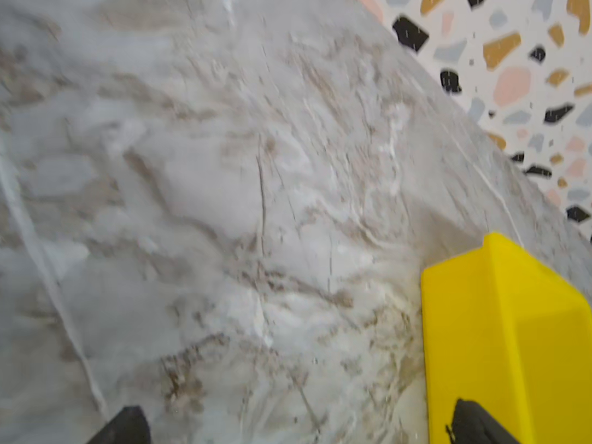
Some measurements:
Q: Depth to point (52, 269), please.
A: 17.4 cm from the camera.
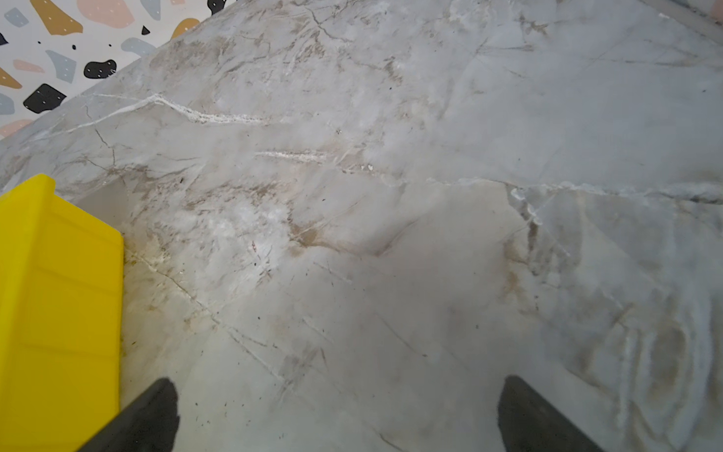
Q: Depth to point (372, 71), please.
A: 27.5 cm from the camera.
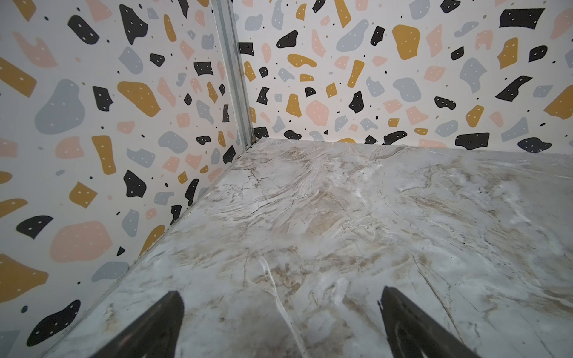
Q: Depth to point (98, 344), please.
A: 18.5 cm from the camera.
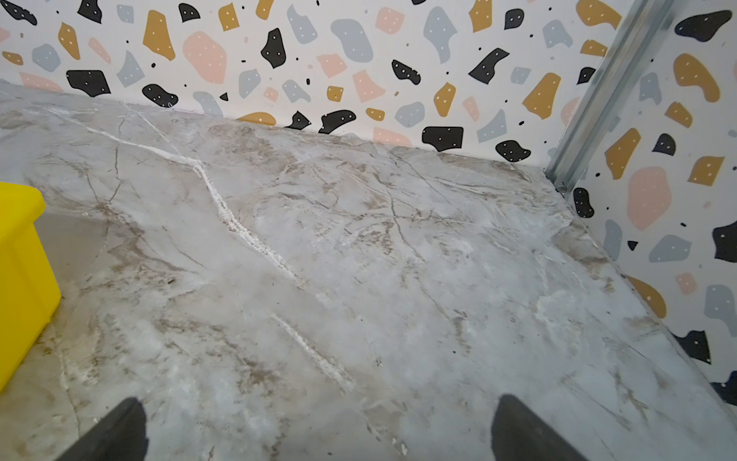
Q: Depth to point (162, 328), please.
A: 20.9 cm from the camera.
